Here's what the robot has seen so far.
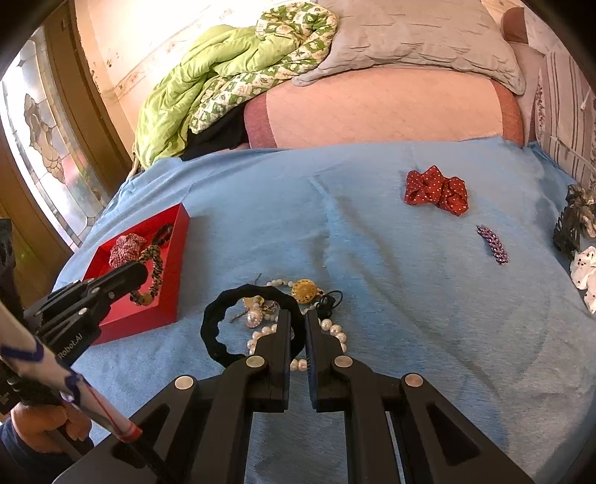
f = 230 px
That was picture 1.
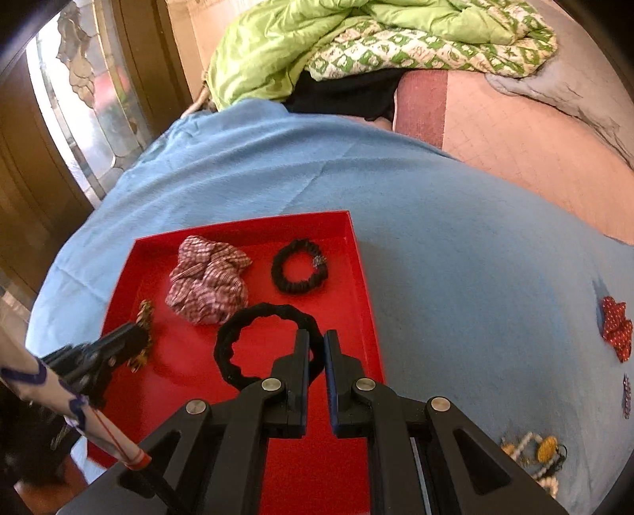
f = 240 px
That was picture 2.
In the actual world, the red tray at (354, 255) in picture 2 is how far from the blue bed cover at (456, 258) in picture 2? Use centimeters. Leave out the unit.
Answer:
11.6
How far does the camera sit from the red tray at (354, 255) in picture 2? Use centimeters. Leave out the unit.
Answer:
20.4
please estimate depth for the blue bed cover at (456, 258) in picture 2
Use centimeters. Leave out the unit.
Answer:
22.2
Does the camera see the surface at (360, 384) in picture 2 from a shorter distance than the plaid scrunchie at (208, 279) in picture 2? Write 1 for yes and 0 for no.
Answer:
1
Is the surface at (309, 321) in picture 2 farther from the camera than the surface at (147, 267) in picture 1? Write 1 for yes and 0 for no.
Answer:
0
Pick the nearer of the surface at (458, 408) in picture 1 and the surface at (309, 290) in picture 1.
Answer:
surface at (458, 408) in picture 1
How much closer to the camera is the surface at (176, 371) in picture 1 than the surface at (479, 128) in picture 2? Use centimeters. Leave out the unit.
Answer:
12.9
